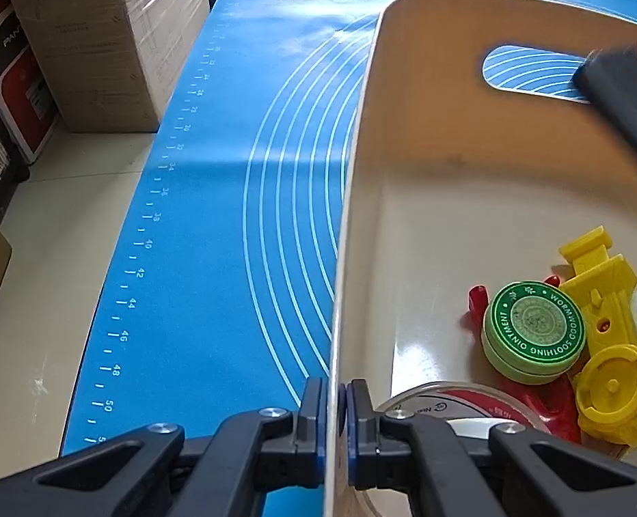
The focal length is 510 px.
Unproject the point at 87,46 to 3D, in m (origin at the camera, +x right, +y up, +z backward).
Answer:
(-0.435, 0.395, -0.826)

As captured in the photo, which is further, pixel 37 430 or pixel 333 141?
pixel 37 430

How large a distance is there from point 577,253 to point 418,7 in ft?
0.483

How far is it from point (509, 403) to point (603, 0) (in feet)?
1.632

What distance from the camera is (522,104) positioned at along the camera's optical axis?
0.269m

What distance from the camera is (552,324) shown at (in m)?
0.212

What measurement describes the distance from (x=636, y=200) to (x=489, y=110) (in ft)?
0.384

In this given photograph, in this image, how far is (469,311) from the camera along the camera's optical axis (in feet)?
0.811

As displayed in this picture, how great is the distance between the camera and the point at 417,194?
0.289m

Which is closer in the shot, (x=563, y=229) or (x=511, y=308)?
(x=511, y=308)

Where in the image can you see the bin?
(366, 108)

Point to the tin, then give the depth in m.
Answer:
(534, 330), 0.212 m

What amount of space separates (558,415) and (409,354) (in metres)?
0.077

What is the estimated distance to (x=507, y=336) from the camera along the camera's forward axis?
0.212 metres

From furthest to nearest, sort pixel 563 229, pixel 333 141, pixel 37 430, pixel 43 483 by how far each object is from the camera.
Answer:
pixel 37 430, pixel 333 141, pixel 563 229, pixel 43 483

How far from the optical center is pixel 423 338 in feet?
0.790

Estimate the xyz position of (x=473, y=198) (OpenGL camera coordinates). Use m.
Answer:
(0.091, 0.035, -0.287)

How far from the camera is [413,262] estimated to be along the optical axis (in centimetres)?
26.8

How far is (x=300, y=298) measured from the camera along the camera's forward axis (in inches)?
10.34
